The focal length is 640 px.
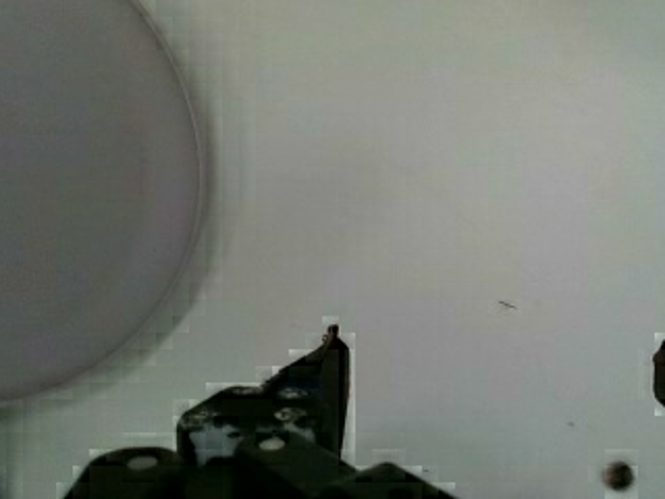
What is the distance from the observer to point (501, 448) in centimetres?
25.6

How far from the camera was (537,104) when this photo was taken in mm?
257

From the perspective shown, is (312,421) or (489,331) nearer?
(312,421)

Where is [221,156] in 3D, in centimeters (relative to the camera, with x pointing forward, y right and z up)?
(27.6, -4.7, 3.9)

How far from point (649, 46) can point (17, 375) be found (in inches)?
11.65

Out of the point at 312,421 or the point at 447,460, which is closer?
the point at 312,421

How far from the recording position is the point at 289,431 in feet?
0.347

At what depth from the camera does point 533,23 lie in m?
0.258

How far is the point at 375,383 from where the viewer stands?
0.264 m

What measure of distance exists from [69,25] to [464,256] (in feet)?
0.627

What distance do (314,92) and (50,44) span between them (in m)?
0.112

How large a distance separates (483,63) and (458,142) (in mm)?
34

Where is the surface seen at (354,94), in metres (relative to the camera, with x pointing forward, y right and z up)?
(0.268, 0.009, 0.065)

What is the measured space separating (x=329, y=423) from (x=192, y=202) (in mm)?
180

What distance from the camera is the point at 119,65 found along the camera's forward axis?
27.6 cm

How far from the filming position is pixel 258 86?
0.274 meters

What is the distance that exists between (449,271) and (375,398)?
0.061 metres

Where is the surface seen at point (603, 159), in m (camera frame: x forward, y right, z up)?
(0.253, 0.110, 0.037)

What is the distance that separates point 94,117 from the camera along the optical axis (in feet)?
0.909

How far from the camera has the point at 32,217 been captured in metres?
0.279
